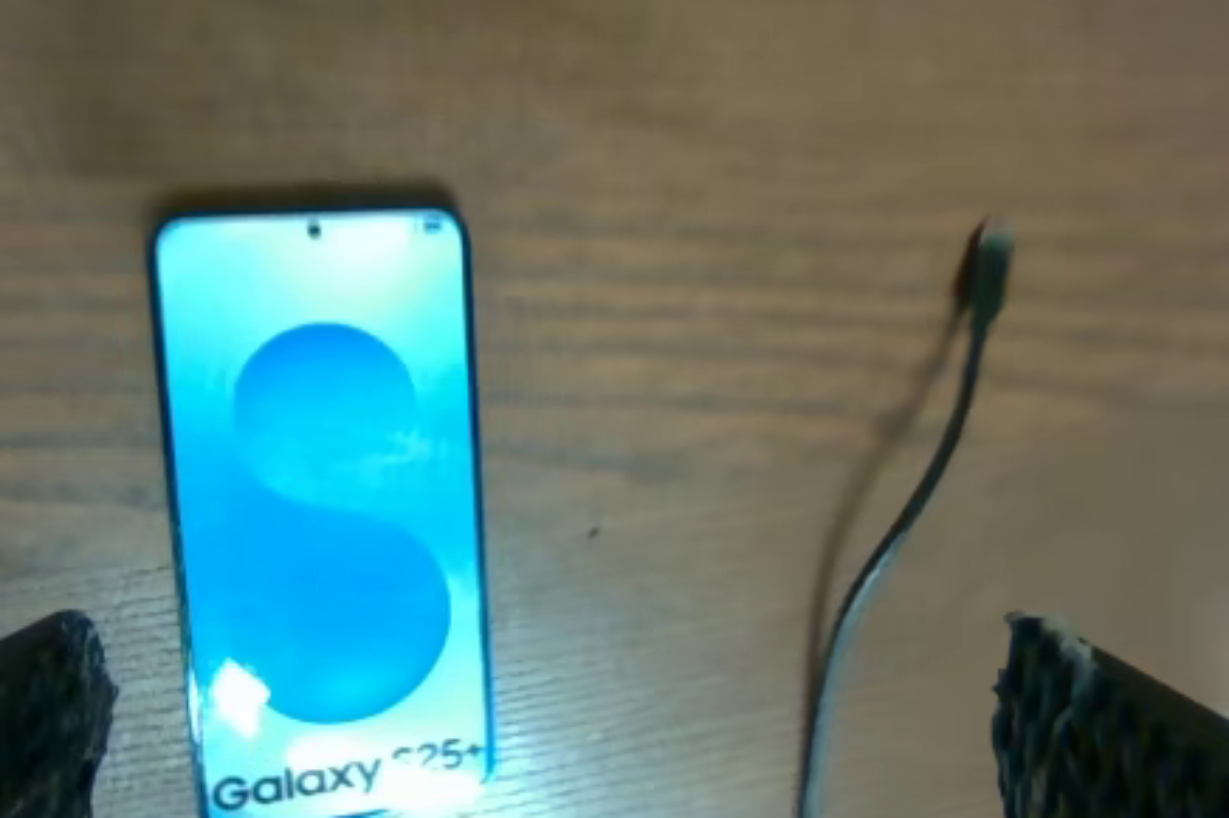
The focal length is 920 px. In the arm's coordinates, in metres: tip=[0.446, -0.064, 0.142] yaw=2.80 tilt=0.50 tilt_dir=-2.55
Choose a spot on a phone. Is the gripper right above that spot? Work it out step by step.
Phone: pixel (317, 348)
Where the gripper would land: (391, 453)
Offset right in the picture ≈ -0.018 m
Offset up in the picture ≈ 0.027 m
Picture right, in the arm's axes = (cos(yaw), sin(yaw)) = (cos(2.80), sin(2.80)) = (-0.942, 0.335)
Picture up, in the arm's axes = (-sin(yaw), cos(yaw)) = (-0.335, -0.942)
Move = offset right * picture right + offset up * picture up = -0.018 * (-0.942, 0.335) + 0.027 * (-0.335, -0.942) = (0.008, -0.031) m
New position = tip + move = (0.446, -0.064) + (0.008, -0.031) = (0.454, -0.095) m
Distance to move = sqrt(0.008^2 + (-0.031)^2) = 0.032 m
Lined up (within 0.02 m)? 0.032 >= 0.02, so no
